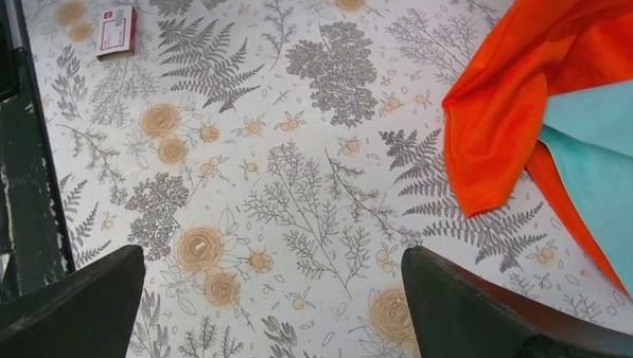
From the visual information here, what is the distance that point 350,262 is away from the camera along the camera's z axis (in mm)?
371

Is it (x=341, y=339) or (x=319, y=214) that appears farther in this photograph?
(x=319, y=214)

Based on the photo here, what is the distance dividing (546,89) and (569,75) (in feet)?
0.101

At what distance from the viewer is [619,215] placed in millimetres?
358

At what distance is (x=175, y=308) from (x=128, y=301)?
0.813 ft

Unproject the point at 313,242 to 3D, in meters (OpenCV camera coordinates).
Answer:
(-0.004, 0.053, 0.381)

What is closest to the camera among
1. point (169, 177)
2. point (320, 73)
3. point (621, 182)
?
point (621, 182)

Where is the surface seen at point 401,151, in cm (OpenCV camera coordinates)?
(7.4, -2.3, 41.6)

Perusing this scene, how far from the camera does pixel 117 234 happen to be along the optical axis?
1.290ft

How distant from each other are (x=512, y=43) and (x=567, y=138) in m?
0.094

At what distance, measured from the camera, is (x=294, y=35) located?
489 mm

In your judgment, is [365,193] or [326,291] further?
[365,193]

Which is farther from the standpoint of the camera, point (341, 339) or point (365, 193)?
point (365, 193)

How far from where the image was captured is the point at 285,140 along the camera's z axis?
0.429 meters

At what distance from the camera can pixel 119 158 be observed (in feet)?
1.414

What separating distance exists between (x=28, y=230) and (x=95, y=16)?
0.886ft

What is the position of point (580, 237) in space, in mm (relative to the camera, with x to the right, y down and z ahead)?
(201, 46, 367)

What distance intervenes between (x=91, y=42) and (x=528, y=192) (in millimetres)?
474

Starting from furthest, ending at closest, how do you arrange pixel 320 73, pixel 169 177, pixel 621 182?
pixel 320 73
pixel 169 177
pixel 621 182

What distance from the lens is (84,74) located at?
483mm

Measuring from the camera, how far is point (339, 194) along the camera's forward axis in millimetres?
400

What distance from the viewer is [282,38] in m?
0.488

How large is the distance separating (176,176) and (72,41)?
0.235 metres
